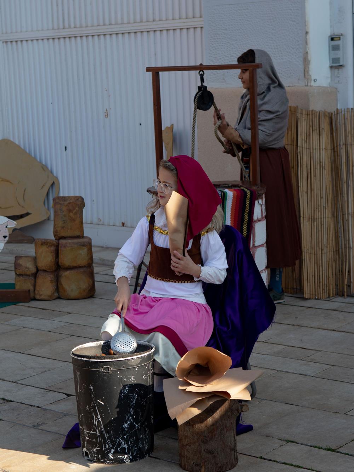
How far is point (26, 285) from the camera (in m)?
7.520
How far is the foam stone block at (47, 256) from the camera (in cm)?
743.0
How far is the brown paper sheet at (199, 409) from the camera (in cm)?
385.2
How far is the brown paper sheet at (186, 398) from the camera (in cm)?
385.4
